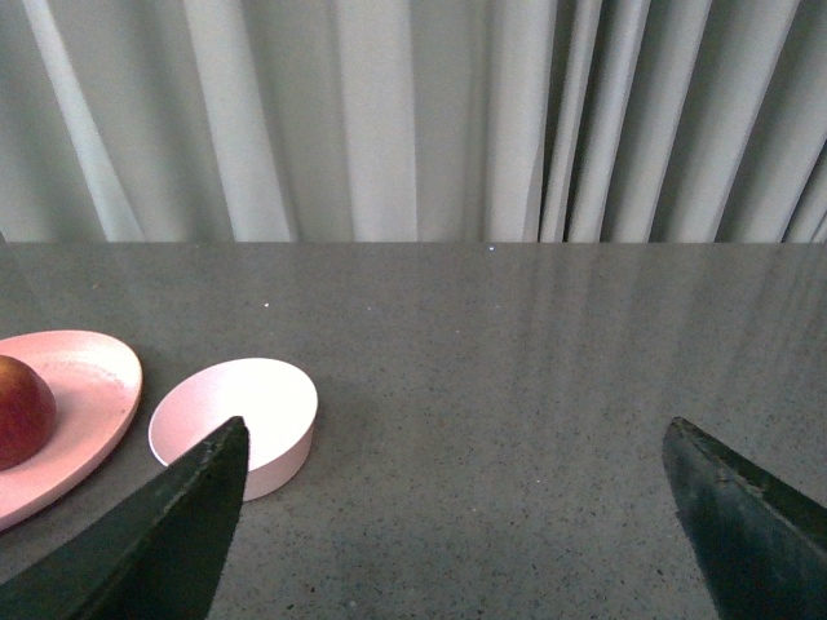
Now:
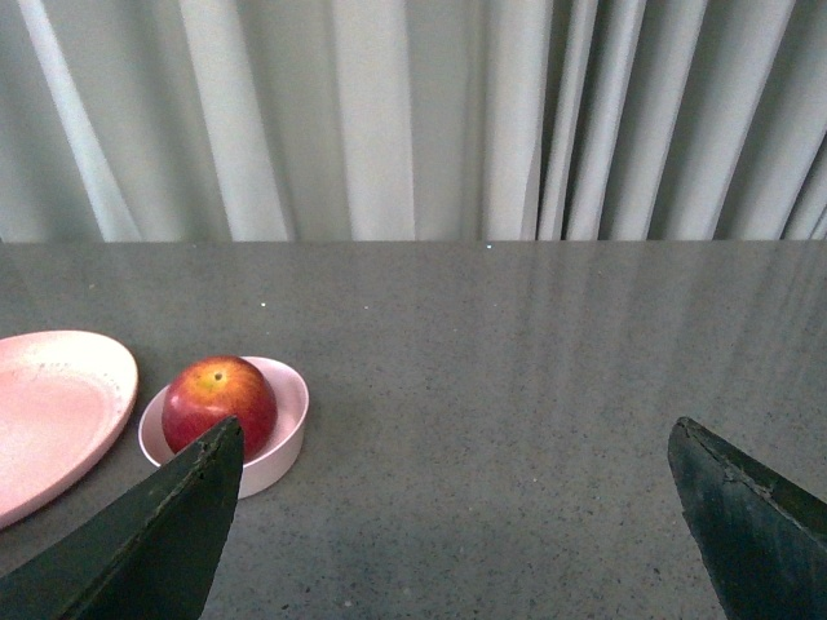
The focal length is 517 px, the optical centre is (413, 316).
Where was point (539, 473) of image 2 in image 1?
[542, 474]
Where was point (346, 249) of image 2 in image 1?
[349, 250]
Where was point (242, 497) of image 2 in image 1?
[250, 499]
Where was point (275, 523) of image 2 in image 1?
[280, 524]
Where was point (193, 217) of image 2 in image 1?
[195, 217]
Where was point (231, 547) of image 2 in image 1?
[236, 547]
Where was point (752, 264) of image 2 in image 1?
[753, 267]
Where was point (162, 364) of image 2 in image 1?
[166, 365]
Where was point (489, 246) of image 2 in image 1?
[491, 247]
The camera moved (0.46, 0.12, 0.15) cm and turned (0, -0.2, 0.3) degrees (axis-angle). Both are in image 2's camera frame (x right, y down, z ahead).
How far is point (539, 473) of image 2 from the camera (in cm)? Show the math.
Same point in image 1: (542, 474)
Lens distortion: small
Corrected for the turn = (542, 474) rotated by (0, 0.2, -0.3) degrees = (545, 473)
Shift in x = 545 - 539 = 6 px, too small to triangulate
Depth by eye ≈ 38.5 cm
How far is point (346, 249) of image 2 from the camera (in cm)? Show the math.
Same point in image 1: (349, 250)
Lens distortion: small
Corrected for the turn = (349, 250) rotated by (0, 0.2, -0.3) degrees = (350, 250)
Shift in x = 350 - 346 = 4 px, too small to triangulate
Depth by eye ≈ 72.7 cm
